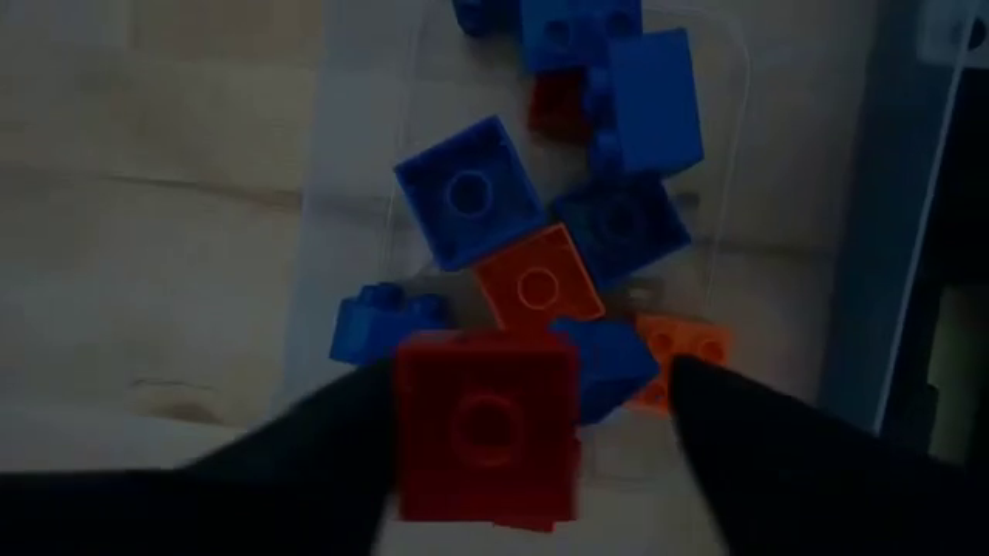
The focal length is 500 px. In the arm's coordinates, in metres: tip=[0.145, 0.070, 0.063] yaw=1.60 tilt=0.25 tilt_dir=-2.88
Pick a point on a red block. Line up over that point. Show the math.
Red block: pixel (487, 425)
Going straight down, the gripper lands at: (546, 366)
Gap right in the image ≈ -0.011 m
Gap up in the image ≈ -0.002 m
Image right, in the arm's axes = (cos(yaw), sin(yaw)) = (cos(1.60), sin(1.60)) = (-0.029, 1.000)
Image up, in the arm's axes = (-sin(yaw), cos(yaw)) = (-1.000, -0.029)
Move = gap right × image right + gap up × image up = -0.011 × (-0.029, 1.000) + (-0.002) × (-1.000, -0.029) = (0.002, -0.011) m
Goal = tip + move = (0.145, 0.070) + (0.002, -0.011) = (0.147, 0.059) m
Distance to move = √(0.002² + (-0.011)²) = 0.011 m
Already lined up (within 0.02 m)? 0.011 < 0.02, so yes
